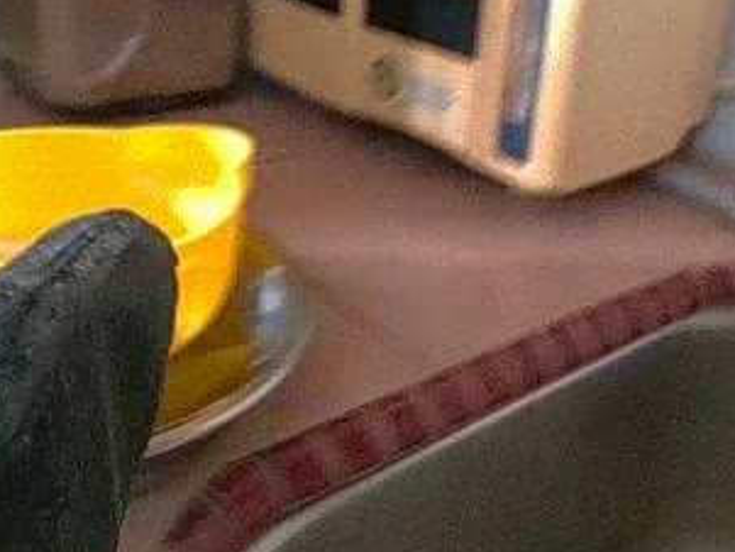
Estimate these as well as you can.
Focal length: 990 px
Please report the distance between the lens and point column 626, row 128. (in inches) About 16.5 in
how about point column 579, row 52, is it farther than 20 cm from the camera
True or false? True
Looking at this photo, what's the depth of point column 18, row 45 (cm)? About 49.8 cm
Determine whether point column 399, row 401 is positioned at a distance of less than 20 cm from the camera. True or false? False
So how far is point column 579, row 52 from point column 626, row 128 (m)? About 0.055 m
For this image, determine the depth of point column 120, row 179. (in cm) About 34.0 cm
